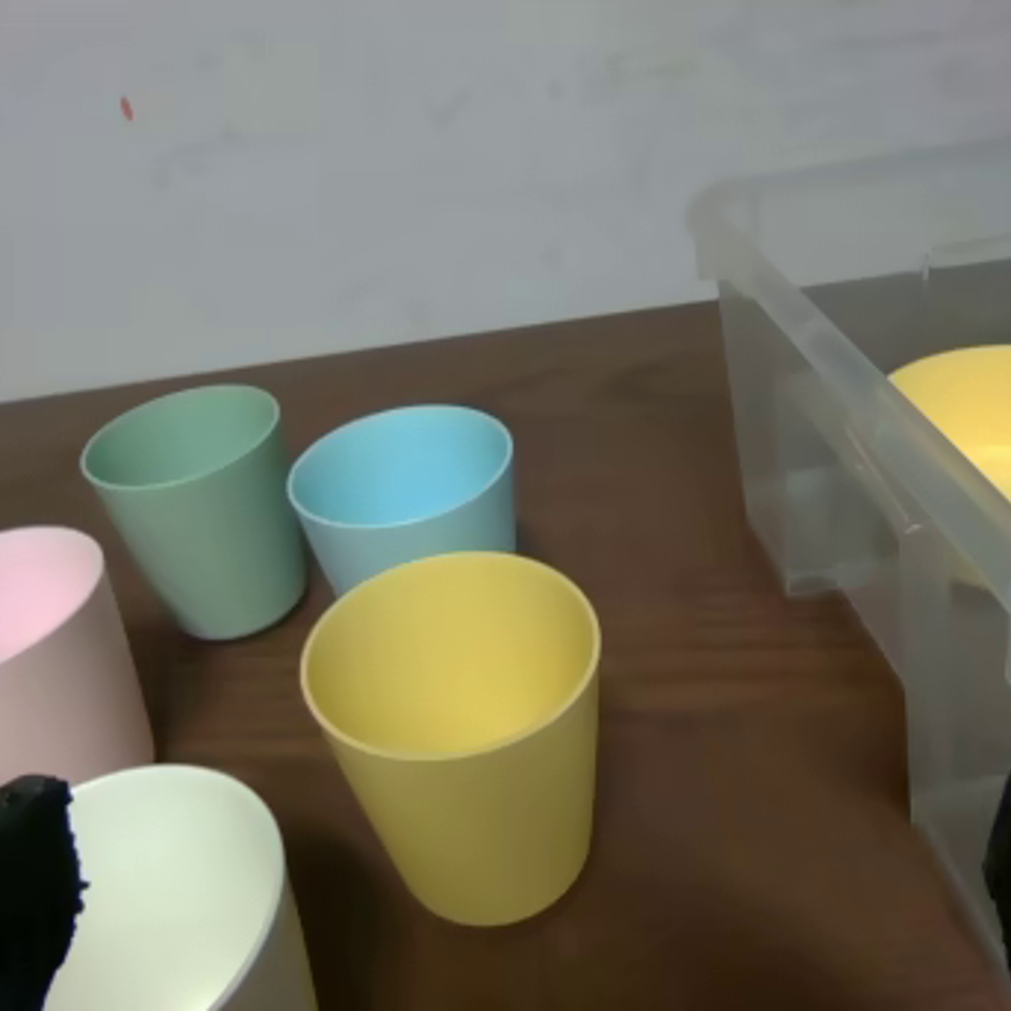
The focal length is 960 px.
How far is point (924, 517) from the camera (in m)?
0.186
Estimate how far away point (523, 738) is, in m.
0.220
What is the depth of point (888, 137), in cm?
54.1
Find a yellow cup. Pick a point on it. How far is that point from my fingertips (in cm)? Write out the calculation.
Where the fingertips would meet: at (504, 821), depth ≈ 9.5 cm
Yellow cup: at (452, 655), depth ≈ 28.5 cm
Ahead = object depth - fingertip depth = 28.5 - 9.5 = 19.0 cm
Right of the fingertips ≈ -1.7 cm
Down from the fingertips ≈ 1.8 cm
Distance = √(ahead² + right² + down²) = √(19.0² + (-1.7)² + 1.8²) = 19.2 cm
